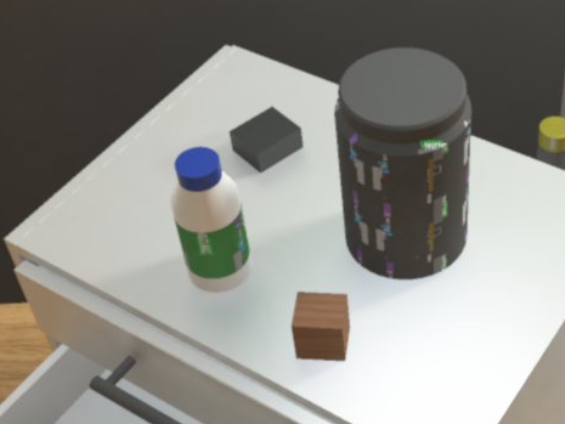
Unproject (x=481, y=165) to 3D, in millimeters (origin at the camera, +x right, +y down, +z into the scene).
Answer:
(156, -36, 843)

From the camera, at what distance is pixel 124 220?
0.841 meters

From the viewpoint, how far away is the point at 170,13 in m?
1.430

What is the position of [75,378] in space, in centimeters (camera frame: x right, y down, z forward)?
(-17.6, 14.2, 93.7)

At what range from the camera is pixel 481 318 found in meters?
0.739

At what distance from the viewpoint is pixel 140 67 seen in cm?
149.6

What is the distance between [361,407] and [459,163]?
0.171 metres

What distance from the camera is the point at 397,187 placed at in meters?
0.697

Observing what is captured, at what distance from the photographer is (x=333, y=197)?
835mm

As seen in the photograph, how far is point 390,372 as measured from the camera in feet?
2.349

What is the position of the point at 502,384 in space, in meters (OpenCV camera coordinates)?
(0.143, 0.113, 0.699)

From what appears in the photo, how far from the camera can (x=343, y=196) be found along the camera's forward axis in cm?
75.0

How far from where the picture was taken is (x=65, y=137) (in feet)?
5.237
